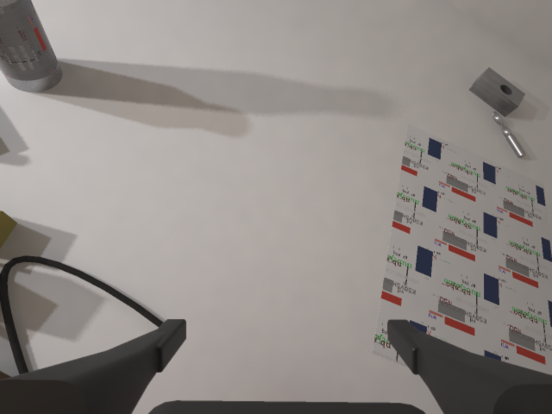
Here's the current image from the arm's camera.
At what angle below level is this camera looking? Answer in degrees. 61
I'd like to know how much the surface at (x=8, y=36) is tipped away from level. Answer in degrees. 90
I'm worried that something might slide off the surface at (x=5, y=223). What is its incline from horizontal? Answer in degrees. 90
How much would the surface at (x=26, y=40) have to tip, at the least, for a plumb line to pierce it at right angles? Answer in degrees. 90
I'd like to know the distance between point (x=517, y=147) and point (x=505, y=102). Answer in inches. 3.0
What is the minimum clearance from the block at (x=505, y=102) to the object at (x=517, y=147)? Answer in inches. 0.5
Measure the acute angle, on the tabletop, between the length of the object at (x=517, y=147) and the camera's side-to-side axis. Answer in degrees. 74
